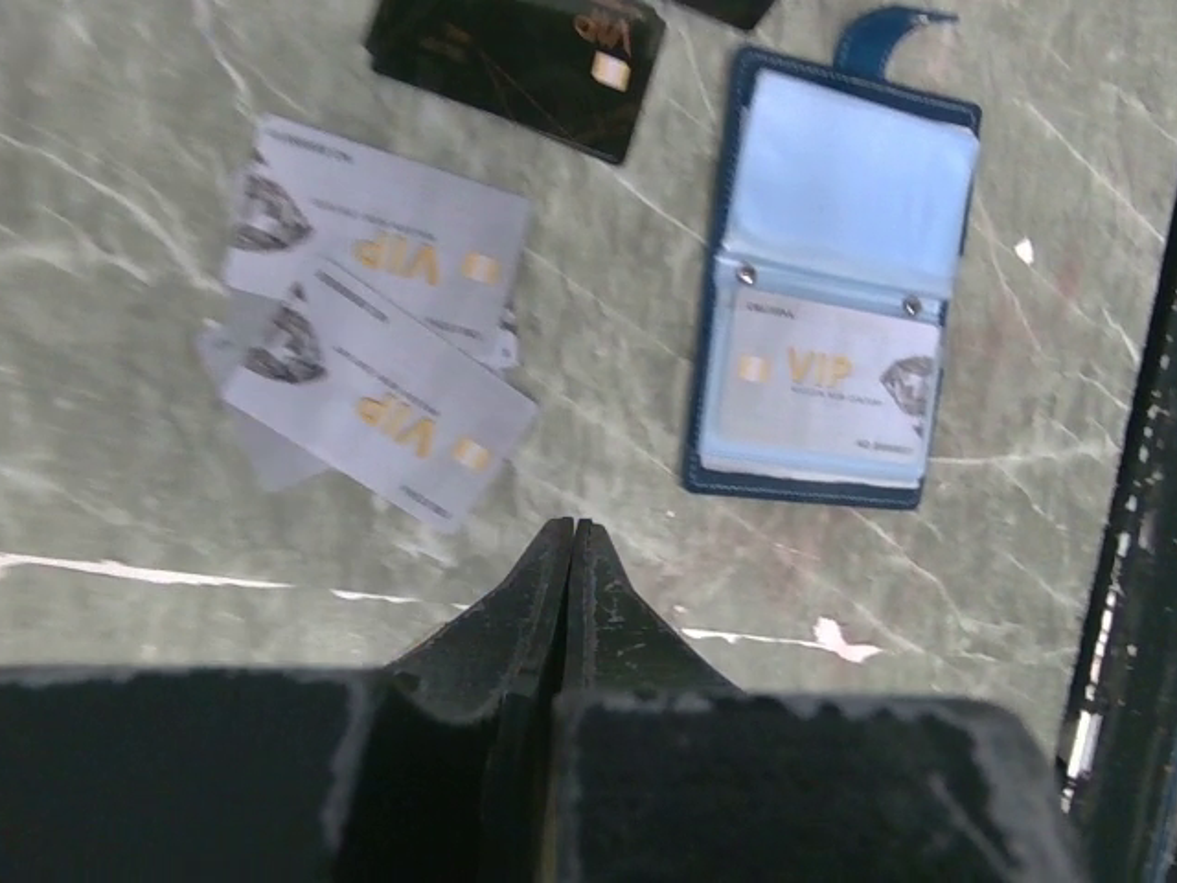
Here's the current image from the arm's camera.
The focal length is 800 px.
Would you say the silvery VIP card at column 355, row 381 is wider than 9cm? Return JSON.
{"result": false}
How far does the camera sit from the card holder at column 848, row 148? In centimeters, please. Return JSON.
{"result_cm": 28.4}
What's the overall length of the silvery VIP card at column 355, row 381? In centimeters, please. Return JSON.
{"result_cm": 8.5}
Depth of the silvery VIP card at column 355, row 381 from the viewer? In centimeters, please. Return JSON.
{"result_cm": 25.5}
